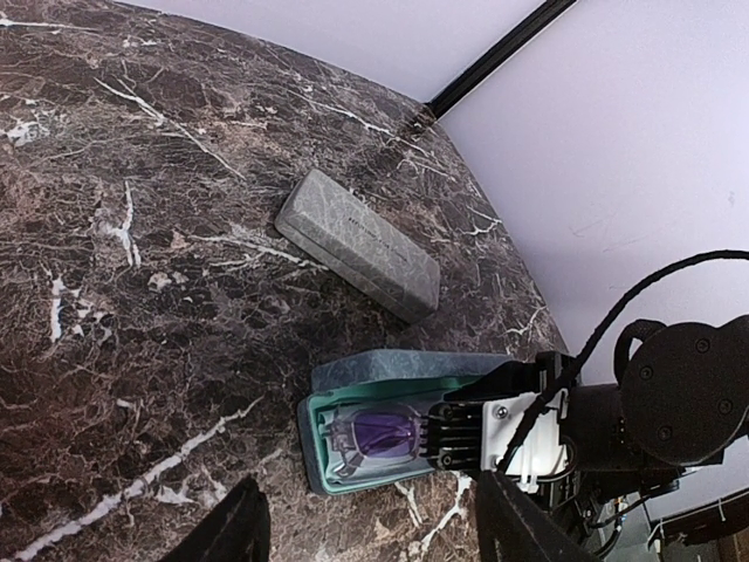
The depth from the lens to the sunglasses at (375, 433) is 255 mm.
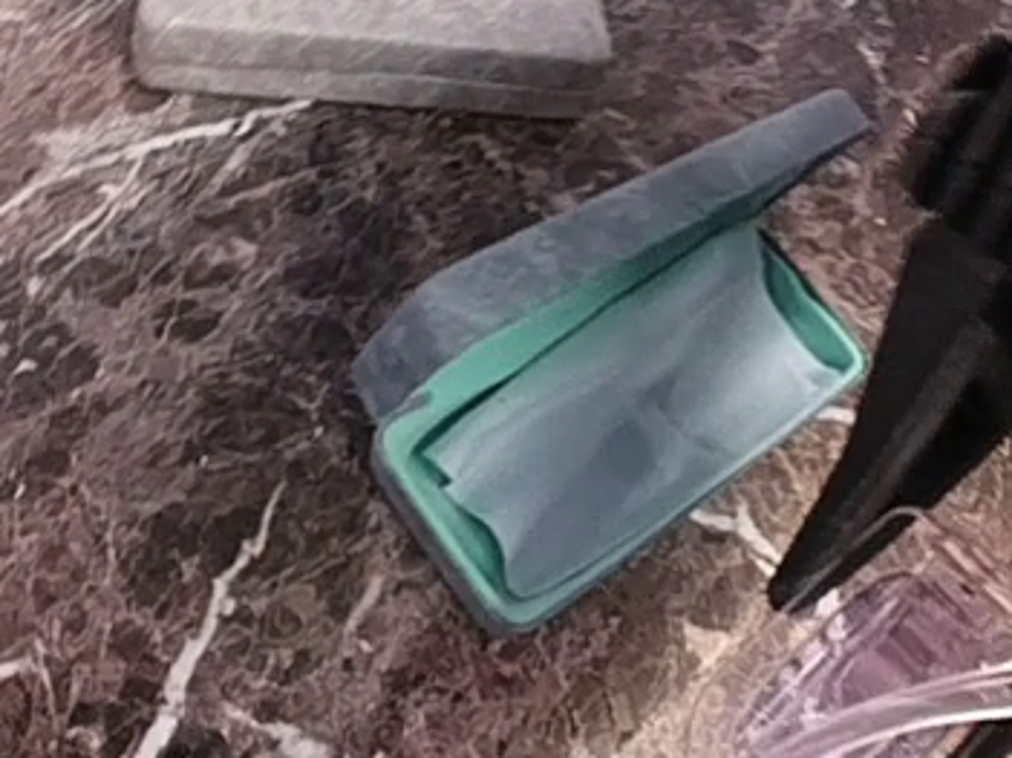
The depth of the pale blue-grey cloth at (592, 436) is 276 mm.
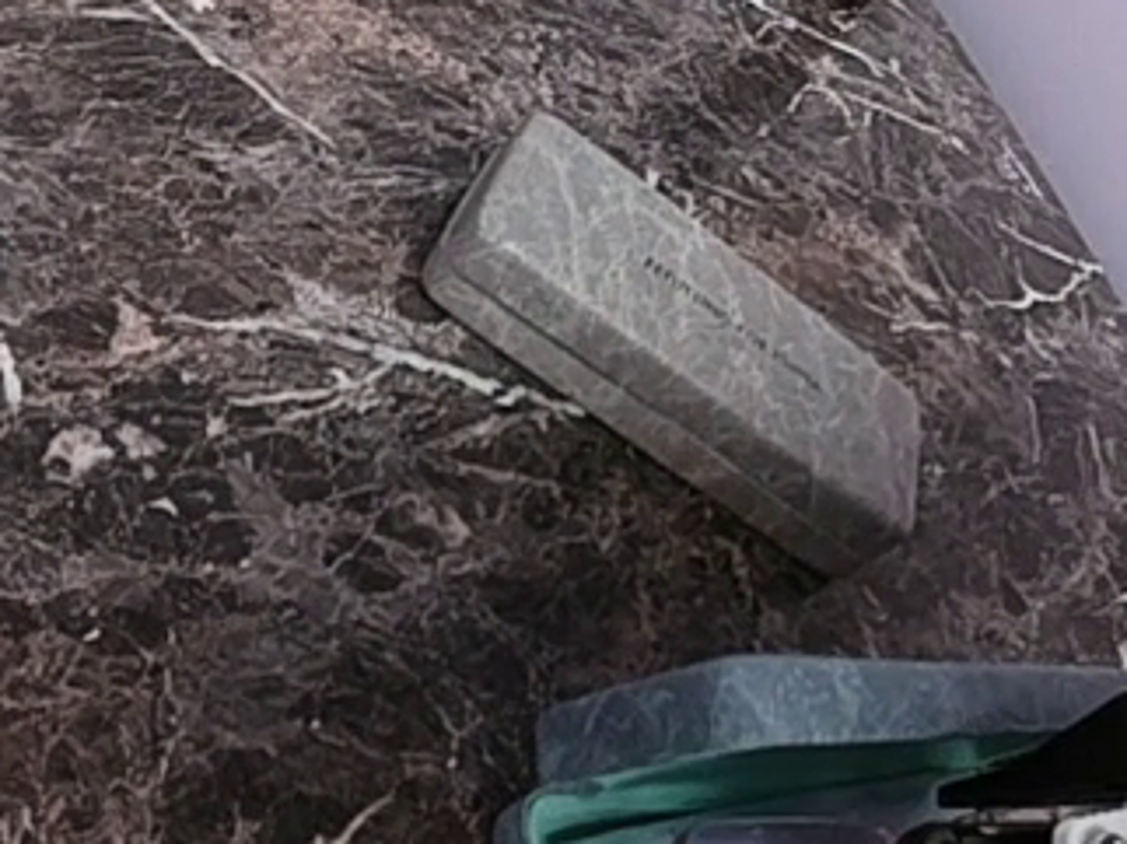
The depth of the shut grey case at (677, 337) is 326 mm.
